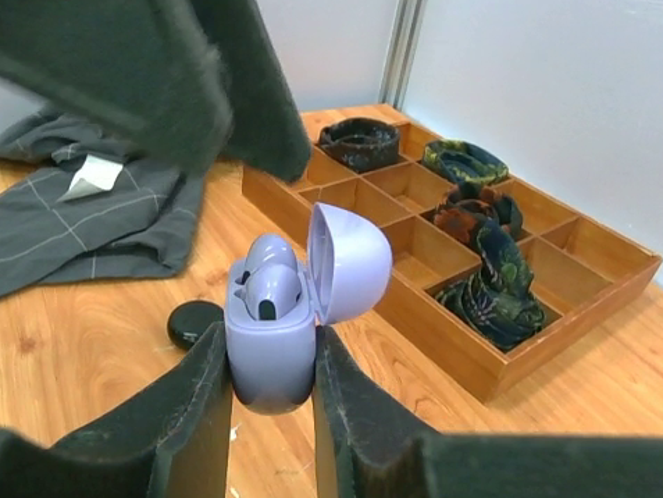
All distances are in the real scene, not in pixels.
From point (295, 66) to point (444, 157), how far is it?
300 mm

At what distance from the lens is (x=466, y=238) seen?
0.502 metres

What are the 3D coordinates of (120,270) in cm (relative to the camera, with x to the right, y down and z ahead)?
(-18.7, 1.9, 46.8)

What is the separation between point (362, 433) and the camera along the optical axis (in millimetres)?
77

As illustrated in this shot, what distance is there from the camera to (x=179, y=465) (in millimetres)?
73

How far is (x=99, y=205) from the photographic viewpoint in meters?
0.506

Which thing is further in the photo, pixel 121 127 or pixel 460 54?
pixel 460 54

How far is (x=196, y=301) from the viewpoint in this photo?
1.426 ft

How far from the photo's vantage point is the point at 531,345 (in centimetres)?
40.9

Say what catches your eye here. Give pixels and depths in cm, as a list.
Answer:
- compartmented wooden tray [414, 327]: 45.3 cm
- small lavender plastic charging case [273, 333]: 11.1 cm

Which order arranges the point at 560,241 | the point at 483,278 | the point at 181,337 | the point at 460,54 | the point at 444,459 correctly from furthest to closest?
the point at 460,54, the point at 560,241, the point at 483,278, the point at 181,337, the point at 444,459

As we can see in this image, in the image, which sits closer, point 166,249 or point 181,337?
point 181,337

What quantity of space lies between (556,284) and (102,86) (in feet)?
1.692

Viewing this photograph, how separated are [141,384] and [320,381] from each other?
1.040ft

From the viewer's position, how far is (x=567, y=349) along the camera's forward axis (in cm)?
48.5

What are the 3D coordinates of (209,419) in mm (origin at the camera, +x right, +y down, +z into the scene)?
(-22, 31, 96)

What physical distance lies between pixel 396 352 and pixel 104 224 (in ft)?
0.938

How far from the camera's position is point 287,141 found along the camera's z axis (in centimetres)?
16.0
